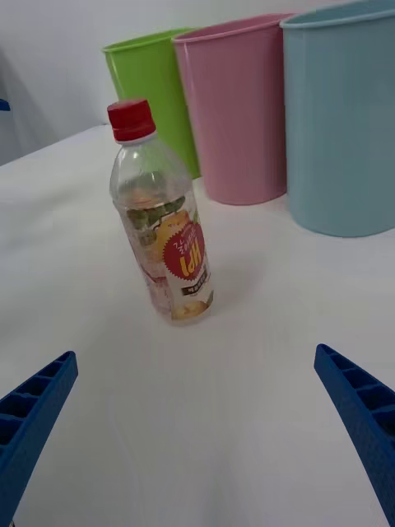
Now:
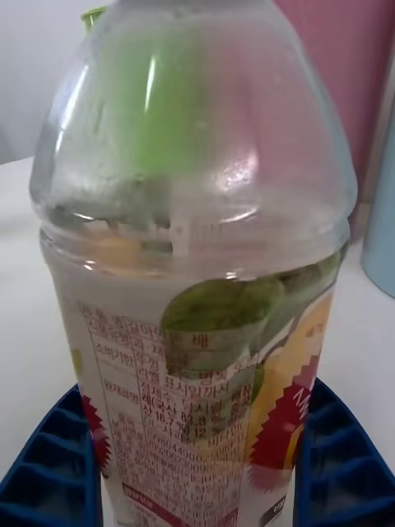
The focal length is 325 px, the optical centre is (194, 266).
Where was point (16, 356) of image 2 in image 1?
[87, 264]
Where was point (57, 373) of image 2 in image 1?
[108, 269]
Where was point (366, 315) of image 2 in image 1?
[278, 233]
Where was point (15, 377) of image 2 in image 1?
[88, 272]
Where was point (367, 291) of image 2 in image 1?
[285, 220]
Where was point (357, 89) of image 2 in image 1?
[266, 97]
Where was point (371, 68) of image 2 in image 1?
[272, 84]
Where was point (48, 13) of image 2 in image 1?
[72, 12]
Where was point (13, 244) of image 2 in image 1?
[72, 206]
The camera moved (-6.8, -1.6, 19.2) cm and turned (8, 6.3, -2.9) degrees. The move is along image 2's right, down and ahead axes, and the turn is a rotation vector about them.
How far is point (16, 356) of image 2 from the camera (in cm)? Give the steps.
Same point in image 1: (87, 264)
Lens distortion: small
Without the rotation = (87, 264) rotated by (-8, -6.3, 2.9) degrees = (44, 304)
Parallax in y = 304 - 356 = -52 px
Pixels from centre = 304 - 266 = 38 px
Depth = (focal length * move down - pixels from centre * move ahead) / parallax = (325 * (-1.6) - 38 * 19.2) / (-52) = (-520 - 729.6) / (-52) = -1249.6 / (-52) = 24.0 cm
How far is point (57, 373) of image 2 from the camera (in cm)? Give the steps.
Same point in image 1: (108, 269)
Lens distortion: small
Without the rotation = (108, 269) rotated by (-8, -6.3, 2.9) degrees = (66, 310)
Parallax in y = 310 - 373 = -63 px
Pixels from centre = 310 - 266 = 44 px
Depth = (focal length * move down - pixels from centre * move ahead) / parallax = (325 * (-1.6) - 44 * 19.2) / (-63) = (-520 - 844.8) / (-63) = -1364.8 / (-63) = 21.7 cm
